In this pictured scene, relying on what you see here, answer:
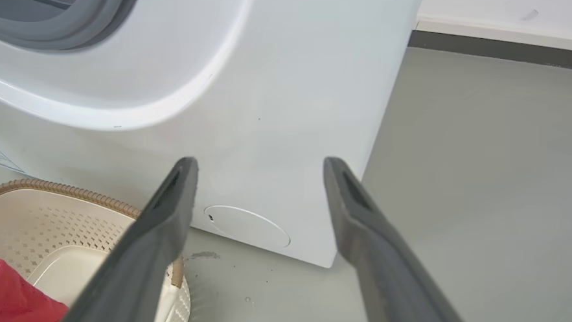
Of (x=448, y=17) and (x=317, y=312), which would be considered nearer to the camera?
(x=317, y=312)

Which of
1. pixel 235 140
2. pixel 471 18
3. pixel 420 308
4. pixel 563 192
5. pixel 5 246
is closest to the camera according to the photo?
pixel 420 308

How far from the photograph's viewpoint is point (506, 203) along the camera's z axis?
527mm

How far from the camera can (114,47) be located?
24.0 centimetres

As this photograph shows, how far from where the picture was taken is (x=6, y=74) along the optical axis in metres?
0.313

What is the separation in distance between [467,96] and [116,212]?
2.239ft

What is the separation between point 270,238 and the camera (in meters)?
0.407

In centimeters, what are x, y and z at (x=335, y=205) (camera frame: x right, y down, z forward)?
(1.4, 1.3, 9.5)

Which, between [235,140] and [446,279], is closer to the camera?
[235,140]

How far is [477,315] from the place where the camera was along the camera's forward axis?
430 millimetres

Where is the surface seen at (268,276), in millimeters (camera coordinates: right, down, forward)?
(-26, 165, 458)

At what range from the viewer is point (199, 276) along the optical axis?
45.7 centimetres

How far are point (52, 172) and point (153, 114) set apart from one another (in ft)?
1.040

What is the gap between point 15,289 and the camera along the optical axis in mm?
298

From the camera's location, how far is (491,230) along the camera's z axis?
0.501 metres

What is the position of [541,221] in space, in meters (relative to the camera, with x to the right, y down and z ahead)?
(0.385, 0.092, 0.507)

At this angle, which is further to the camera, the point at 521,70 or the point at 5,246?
the point at 521,70

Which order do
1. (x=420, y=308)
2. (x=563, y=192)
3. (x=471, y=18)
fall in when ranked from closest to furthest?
(x=420, y=308)
(x=563, y=192)
(x=471, y=18)

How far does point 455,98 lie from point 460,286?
390mm

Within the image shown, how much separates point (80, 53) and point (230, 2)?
168 mm

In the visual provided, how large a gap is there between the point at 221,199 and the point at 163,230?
0.281 metres

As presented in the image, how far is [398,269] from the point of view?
0.237 ft

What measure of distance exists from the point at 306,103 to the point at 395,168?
1.338 ft
